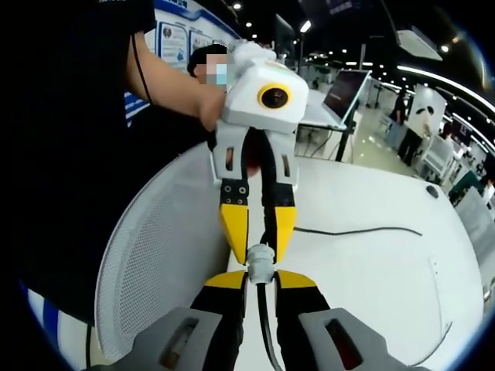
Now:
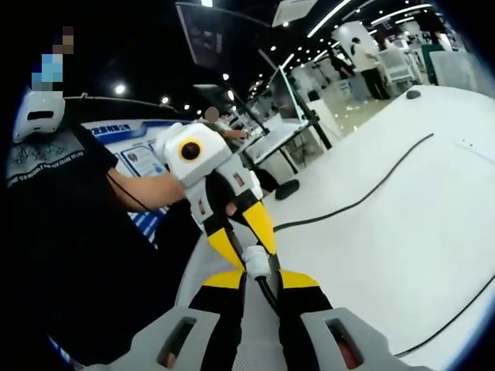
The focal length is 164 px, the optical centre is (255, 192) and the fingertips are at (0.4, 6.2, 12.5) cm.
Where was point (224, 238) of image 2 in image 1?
[243, 220]
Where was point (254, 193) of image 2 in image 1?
[293, 192]
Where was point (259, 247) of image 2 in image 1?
[271, 251]
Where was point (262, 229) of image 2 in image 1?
[284, 235]
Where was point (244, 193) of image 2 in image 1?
[285, 186]
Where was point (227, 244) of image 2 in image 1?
[241, 228]
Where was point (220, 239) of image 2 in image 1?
[235, 215]
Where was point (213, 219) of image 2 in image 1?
[237, 185]
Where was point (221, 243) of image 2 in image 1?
[235, 220]
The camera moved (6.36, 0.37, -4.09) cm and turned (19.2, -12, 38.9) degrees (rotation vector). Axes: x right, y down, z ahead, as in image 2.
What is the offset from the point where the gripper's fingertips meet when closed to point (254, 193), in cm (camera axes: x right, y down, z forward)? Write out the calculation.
In image 1: (293, 192)
Lens distortion: small
Without the rotation = (293, 192) rotated by (-19.2, 12, -38.9) degrees = (340, 207)
Parallax in x = 340 − 254 = 86 px
Pixels from centre = 340 − 255 = 85 px
Depth = (focal length × move right − pixels from centre × move ahead) ÷ parallax = (164 × 6.36 − 85 × (-4.09)) ÷ 86 = (1043.04 − (-347.65)) ÷ 86 = 1390.69 ÷ 86 = 16.2 cm
Right of the camera = (x − centre x) × depth ÷ focal length = (254 − 255) × 16.2 ÷ 164 = -0.1 cm
Down from the camera = (y − centre y) × depth ÷ focal length = (193 − 192) × 16.2 ÷ 164 = 0.1 cm
Offset = (right, down, depth) − fingertips = (-0.1, 0.1, 16.2) − (0.4, 6.2, 12.5) = (-0.5, -6.1, 3.7) cm
Between the fingers? no
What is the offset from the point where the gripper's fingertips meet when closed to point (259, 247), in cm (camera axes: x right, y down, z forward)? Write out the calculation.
In image 1: (271, 251)
Lens distortion: small
Without the rotation = (271, 251) rotated by (-19.2, 12, -38.9) degrees = (376, 282)
Parallax in x = 376 − 259 = 117 px
Pixels from centre = 376 − 255 = 121 px
Depth = (focal length × move right − pixels from centre × move ahead) ÷ parallax = (164 × 6.36 − 121 × (-4.09)) ÷ 117 = (1043.04 − (-494.89)) ÷ 117 = 1537.93 ÷ 117 = 13.1 cm
Right of the camera ≈ 0.4 cm
Down from the camera ≈ 4.6 cm
Offset = (right, down, depth) − fingertips = (0.4, 4.6, 13.1) − (0.4, 6.2, 12.5) = (0.0, -1.6, 0.6) cm
Between the fingers? maybe
